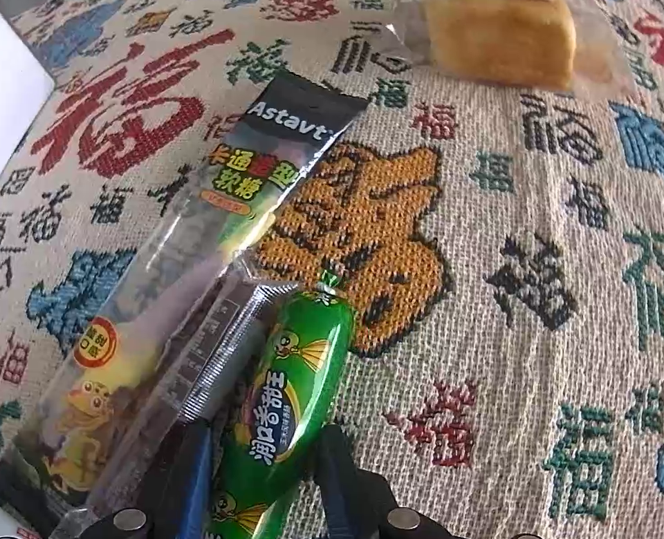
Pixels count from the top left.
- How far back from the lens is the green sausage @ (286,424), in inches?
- I'd estimate 4.1 inches.
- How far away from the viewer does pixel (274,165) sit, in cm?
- Looks like 15.6 centimetres.
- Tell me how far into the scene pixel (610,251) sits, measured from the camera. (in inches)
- Somewhere near 5.5 inches.
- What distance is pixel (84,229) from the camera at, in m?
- I'd estimate 0.169 metres.
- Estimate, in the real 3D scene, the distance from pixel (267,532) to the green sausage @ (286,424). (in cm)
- Around 3.1 centimetres, point to point.
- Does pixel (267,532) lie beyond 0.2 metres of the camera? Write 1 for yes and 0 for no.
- 0
